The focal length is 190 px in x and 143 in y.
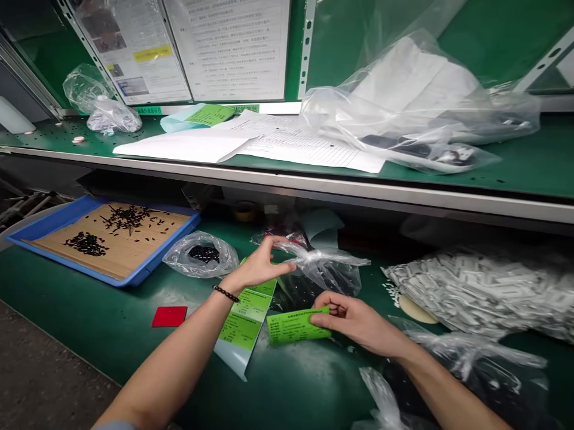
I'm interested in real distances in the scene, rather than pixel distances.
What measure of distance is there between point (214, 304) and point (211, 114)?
0.472 metres

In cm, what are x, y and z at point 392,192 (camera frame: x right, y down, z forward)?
(9.3, -2.8, 20.2)

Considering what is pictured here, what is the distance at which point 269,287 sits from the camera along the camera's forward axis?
465 mm

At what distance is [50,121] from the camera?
1.558ft

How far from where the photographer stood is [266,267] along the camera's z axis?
0.328 meters

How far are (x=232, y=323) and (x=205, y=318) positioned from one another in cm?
16.0

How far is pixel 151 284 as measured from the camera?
0.445m

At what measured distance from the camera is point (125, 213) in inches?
25.12

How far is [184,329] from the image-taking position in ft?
0.830

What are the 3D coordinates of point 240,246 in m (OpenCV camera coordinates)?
(-0.142, 0.129, 0.560)

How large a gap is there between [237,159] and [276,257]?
31.6 cm

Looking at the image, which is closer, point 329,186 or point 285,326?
point 329,186

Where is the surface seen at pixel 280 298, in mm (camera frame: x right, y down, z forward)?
(-18, 253, 441)

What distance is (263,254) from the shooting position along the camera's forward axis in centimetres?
34.7

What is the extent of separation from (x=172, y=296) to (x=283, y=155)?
0.509 metres

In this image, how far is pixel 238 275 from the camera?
0.317 meters

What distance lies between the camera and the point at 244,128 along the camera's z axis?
0.349m

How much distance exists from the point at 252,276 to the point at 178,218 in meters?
0.498

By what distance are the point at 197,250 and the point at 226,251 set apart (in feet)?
0.438
